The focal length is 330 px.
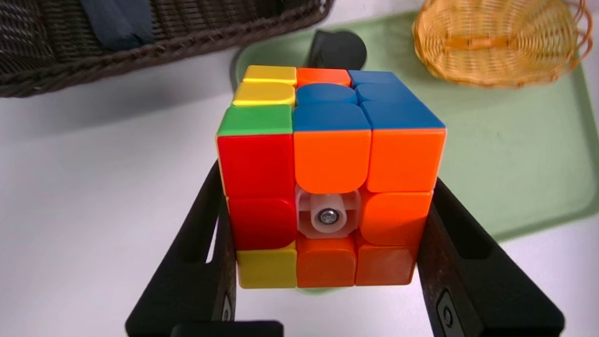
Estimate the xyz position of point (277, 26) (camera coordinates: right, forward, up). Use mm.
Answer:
(-17, 256, 109)

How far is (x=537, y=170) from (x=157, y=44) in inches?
16.07

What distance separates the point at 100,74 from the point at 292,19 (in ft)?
0.494

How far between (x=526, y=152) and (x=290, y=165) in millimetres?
385

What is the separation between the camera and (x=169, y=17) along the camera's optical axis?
0.338 metres

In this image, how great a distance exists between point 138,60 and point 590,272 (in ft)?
1.678

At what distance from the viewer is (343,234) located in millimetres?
112

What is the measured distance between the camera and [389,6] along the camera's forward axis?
0.370m

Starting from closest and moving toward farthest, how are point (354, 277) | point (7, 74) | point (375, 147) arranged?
point (375, 147) → point (354, 277) → point (7, 74)

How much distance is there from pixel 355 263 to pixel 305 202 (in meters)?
0.029

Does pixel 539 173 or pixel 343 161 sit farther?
pixel 539 173

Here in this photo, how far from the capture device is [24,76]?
0.774ft

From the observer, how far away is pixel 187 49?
25.0 cm

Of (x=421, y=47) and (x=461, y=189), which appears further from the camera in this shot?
(x=461, y=189)

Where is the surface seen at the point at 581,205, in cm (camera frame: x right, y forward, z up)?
(32.1, 38.0, -4.3)

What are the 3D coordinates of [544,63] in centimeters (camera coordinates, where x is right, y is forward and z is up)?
(25.6, 35.0, 11.0)

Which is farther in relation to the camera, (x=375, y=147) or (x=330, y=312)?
(x=330, y=312)

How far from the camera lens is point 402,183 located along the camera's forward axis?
0.097 metres

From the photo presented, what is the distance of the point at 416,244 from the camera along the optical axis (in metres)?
0.109

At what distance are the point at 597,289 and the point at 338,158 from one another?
0.458 meters

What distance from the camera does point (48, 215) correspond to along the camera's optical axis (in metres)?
0.331

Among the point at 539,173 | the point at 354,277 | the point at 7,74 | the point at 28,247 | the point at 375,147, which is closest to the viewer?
the point at 375,147

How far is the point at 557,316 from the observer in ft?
0.226
